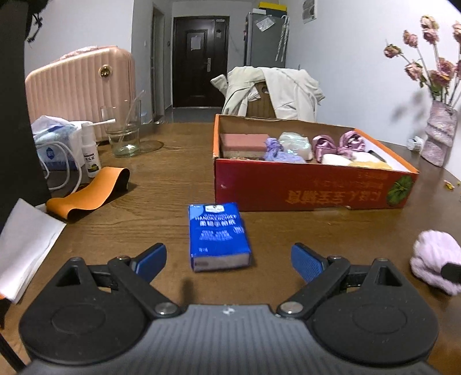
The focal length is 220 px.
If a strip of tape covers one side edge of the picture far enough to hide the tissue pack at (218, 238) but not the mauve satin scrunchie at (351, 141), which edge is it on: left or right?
Left
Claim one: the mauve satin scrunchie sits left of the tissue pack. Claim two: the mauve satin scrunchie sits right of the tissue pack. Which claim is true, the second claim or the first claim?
The second claim
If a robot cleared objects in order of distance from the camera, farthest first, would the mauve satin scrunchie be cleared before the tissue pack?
Yes
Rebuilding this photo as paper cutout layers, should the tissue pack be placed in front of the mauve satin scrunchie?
Yes
